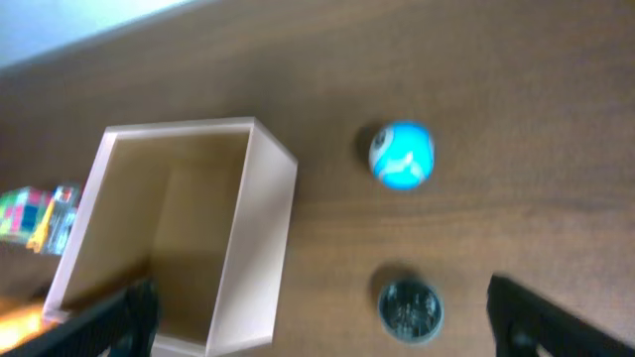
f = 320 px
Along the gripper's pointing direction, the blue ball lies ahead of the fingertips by 0.192 meters.
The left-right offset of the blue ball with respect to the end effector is 0.074 meters right.
